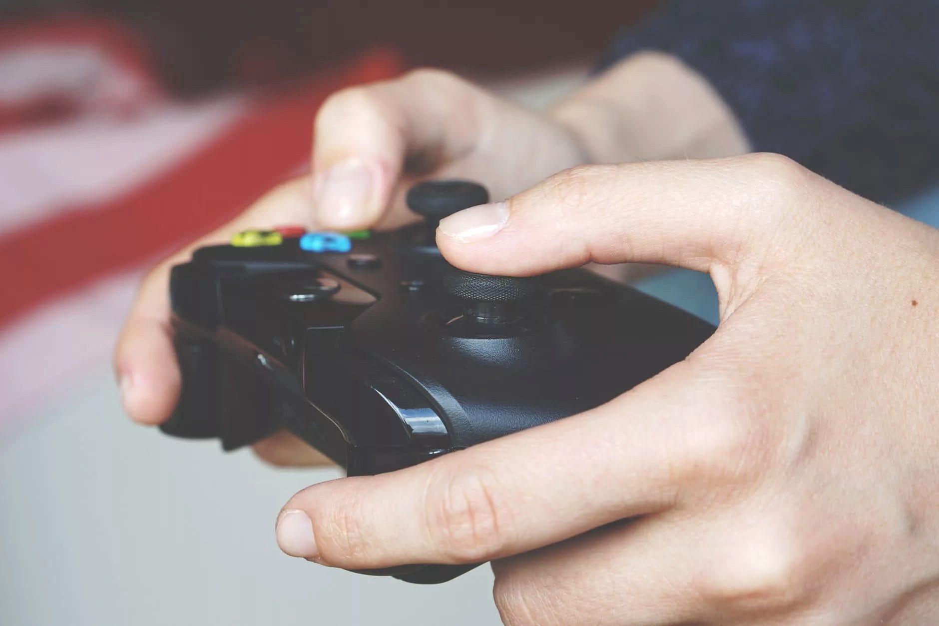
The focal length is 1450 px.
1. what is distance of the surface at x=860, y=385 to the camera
22.4 centimetres
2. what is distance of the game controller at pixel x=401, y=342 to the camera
23.5 centimetres
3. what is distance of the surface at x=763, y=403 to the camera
21.4 centimetres
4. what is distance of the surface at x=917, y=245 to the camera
23.9 centimetres
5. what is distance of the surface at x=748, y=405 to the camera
21.2 centimetres
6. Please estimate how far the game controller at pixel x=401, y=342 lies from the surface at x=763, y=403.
5.9 centimetres
